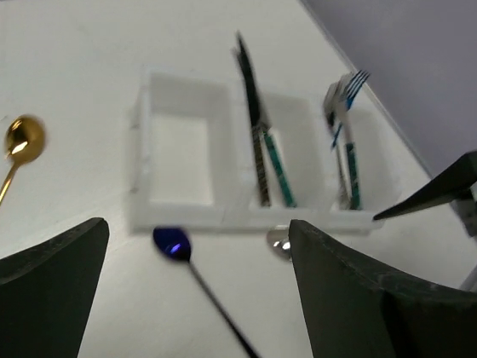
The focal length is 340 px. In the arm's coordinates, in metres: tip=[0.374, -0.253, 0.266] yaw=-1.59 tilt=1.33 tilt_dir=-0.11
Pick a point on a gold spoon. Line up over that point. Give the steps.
Gold spoon: at (25, 136)
Where the gripper would land: (122, 294)
Offset right in the image ≈ -0.126 m
Offset up in the image ≈ 0.157 m
Image right, in the arm's axes = (cos(yaw), sin(yaw)) = (cos(-1.59), sin(-1.59)) = (-0.019, -1.000)
Image up, in the arm's axes = (-sin(yaw), cos(yaw)) = (1.000, -0.019)
Move = offset right * image right + offset up * image up = -0.126 * (-0.019, -1.000) + 0.157 * (1.000, -0.019) = (0.159, 0.123) m
New position = tip + move = (0.374, -0.253) + (0.159, 0.123) = (0.533, -0.130) m
Length of the move = sqrt(0.159^2 + 0.123^2) = 0.201 m
Already lined up (within 0.02 m)? 0.201 >= 0.02, so no
